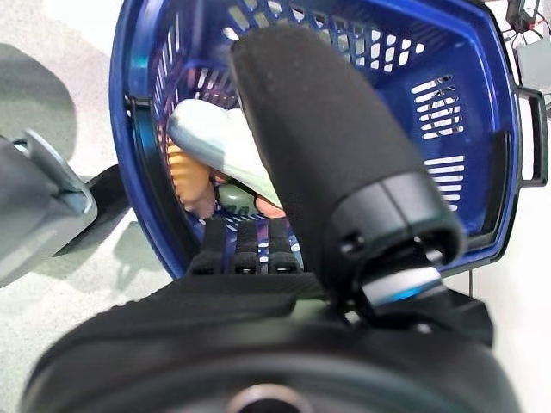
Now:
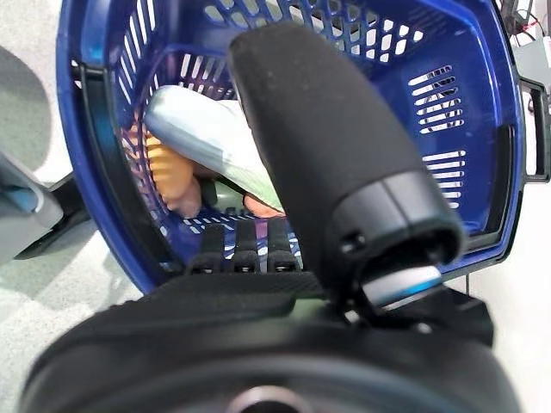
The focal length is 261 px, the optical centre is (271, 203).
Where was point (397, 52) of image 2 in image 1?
[400, 63]
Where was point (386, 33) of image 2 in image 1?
[390, 46]
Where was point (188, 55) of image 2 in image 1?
[205, 69]
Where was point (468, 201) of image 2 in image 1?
[467, 204]
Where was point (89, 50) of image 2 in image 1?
[132, 82]
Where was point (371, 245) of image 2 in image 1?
on the gripper
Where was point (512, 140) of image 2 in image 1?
[508, 147]
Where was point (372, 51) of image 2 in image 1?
[376, 62]
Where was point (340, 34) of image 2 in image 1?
[346, 48]
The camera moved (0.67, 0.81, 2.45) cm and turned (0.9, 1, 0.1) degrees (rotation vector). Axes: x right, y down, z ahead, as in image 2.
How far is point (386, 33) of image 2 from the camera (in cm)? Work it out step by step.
Same point in image 1: (390, 46)
Lens distortion: small
With the camera's turn undone = (390, 46) rotated by (-0.9, -1, -0.1) degrees = (383, 53)
Shift in y = 53 - 33 = 20 px
Pixels from centre = 53 - 203 = -150 px
Depth = (focal length × move down - pixels from centre × move ahead) / shift = (261 × 0.81 - (-150) × 2.45) / 20 = (211.41 - (-367.5)) / 20 = 578.91 / 20 = 28.9 cm
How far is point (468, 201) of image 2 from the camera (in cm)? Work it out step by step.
Same point in image 1: (467, 204)
Lens distortion: small
With the camera's turn undone = (467, 204) rotated by (-0.9, -1, -0.1) degrees = (460, 208)
Shift in x = 460 - 468 = -8 px, too small to triangulate
Depth ≈ 31.4 cm
